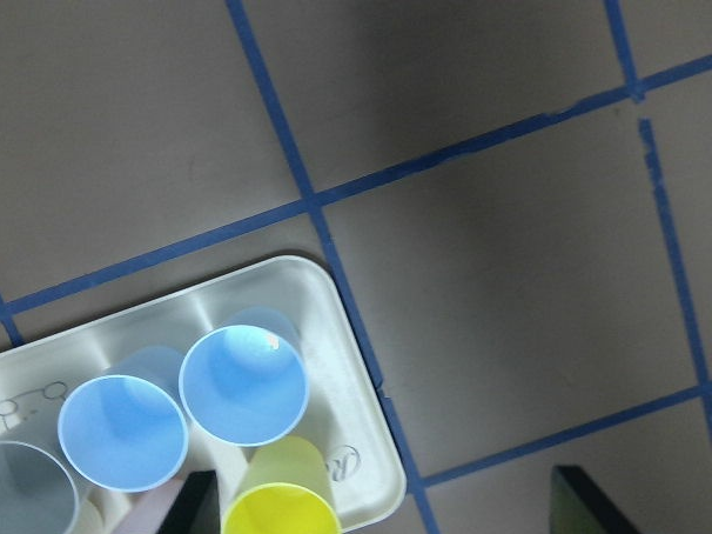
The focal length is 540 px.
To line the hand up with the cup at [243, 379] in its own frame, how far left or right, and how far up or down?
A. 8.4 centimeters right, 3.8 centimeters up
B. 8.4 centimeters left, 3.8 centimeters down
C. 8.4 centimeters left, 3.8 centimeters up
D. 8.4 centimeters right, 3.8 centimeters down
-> B. 8.4 centimeters left, 3.8 centimeters down
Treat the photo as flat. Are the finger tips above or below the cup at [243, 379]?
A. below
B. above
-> A. below
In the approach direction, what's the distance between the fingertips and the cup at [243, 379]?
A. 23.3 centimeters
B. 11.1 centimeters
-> A. 23.3 centimeters
